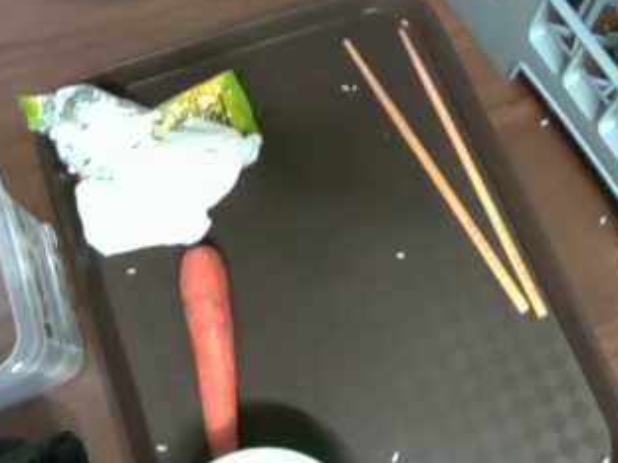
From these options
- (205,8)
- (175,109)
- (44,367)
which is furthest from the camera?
(205,8)

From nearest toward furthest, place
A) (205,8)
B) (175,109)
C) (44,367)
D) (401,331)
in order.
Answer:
(44,367) < (401,331) < (175,109) < (205,8)

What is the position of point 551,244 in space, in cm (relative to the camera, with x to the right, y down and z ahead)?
(17.1, 0.9, 43.5)

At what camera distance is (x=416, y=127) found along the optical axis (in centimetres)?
46.4

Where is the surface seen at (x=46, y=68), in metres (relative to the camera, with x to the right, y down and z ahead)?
(-0.190, -0.120, 0.502)

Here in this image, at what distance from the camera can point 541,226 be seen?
43.5 cm

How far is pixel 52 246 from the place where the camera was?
17.55 inches

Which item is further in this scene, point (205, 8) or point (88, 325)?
point (205, 8)

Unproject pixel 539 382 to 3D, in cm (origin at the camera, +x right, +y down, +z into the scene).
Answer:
(15.2, 10.0, 40.6)

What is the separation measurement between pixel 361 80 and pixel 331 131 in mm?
48

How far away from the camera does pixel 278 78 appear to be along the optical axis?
0.48 m

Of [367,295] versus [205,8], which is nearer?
[367,295]

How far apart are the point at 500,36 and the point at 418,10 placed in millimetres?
70

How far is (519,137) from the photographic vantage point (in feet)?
1.51

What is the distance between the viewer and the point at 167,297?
441 millimetres

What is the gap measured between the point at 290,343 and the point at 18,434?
0.574 ft

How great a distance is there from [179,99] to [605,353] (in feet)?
1.12

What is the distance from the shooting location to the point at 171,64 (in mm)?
491

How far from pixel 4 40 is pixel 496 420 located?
44.7 cm

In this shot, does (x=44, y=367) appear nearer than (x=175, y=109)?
Yes

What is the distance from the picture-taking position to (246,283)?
1.443ft

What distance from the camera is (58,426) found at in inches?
16.63

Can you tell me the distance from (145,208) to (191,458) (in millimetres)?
163
